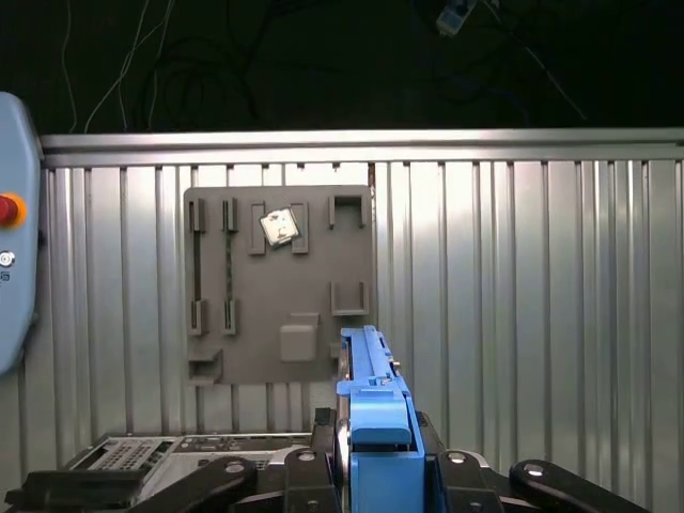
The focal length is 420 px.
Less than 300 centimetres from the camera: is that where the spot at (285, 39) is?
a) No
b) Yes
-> b
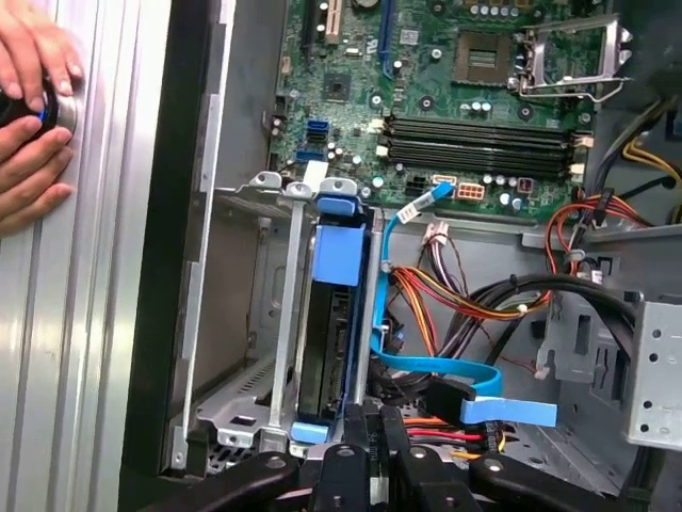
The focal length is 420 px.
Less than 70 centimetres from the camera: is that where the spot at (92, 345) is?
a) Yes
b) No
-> a
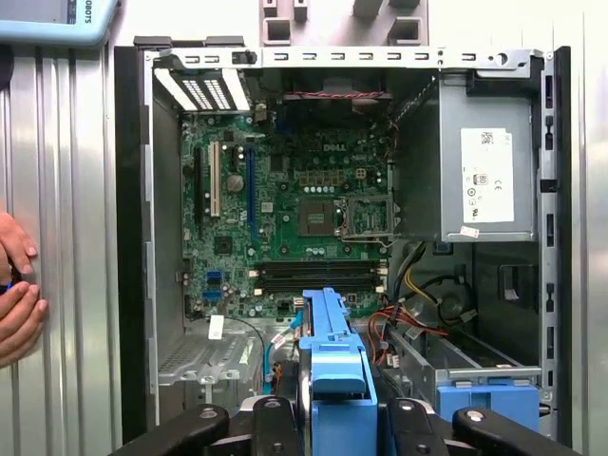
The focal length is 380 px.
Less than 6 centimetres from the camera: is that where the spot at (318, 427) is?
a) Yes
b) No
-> b
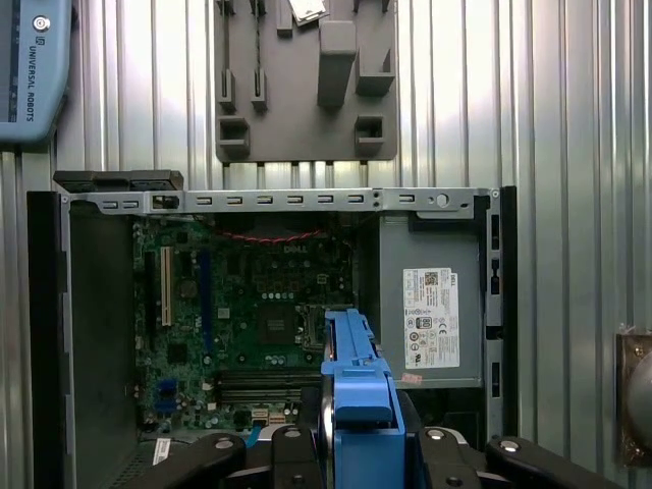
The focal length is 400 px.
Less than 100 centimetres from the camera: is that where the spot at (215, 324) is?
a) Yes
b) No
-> a
